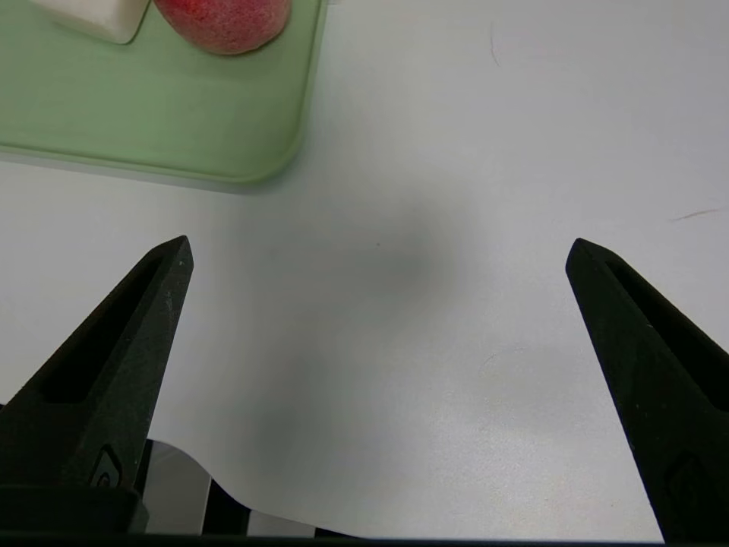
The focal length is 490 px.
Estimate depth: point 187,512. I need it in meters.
~0.26 m
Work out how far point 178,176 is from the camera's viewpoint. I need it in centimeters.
~27 cm
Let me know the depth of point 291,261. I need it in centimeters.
~26 cm
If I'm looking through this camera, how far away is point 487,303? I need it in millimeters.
~252 mm
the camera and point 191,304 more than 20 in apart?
No
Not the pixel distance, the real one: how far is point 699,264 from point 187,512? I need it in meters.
~0.29 m
